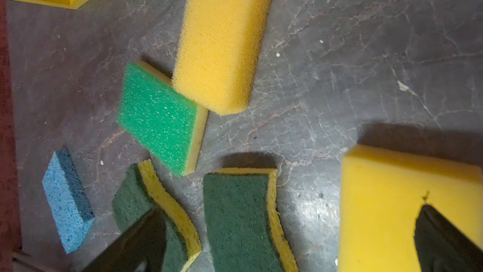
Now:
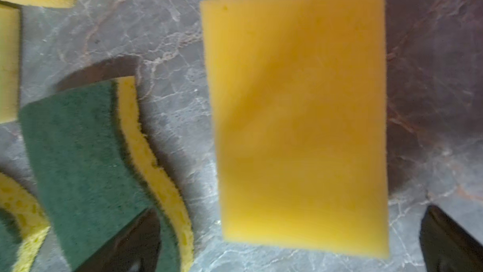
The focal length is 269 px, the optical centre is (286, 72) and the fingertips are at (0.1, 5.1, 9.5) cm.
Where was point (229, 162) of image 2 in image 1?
out of view
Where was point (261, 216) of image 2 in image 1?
out of view
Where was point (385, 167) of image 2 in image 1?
out of view
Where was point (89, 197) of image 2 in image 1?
[241, 252]
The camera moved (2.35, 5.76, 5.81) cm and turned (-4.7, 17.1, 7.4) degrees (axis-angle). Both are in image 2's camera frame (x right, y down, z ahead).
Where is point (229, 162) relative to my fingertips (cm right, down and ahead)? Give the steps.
In image 1: out of view, so can't triangulate
Estimated depth: about 11.2 cm
Right of the camera: about -2.4 cm
Down from the camera: about 3.5 cm
Offset = (right, down, depth) - fingertips = (-2.4, 3.5, 11.2) - (0.1, 5.1, 9.5) = (-2.5, -1.6, 1.7) cm
Between the fingers? no
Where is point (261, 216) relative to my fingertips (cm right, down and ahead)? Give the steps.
In image 1: out of view, so can't triangulate
Estimated depth: about 11.1 cm
Right of the camera: about -1.0 cm
Down from the camera: about 5.5 cm
Offset = (right, down, depth) - fingertips = (-1.0, 5.5, 11.1) - (0.1, 5.1, 9.5) = (-1.1, 0.4, 1.6) cm
Between the fingers? maybe
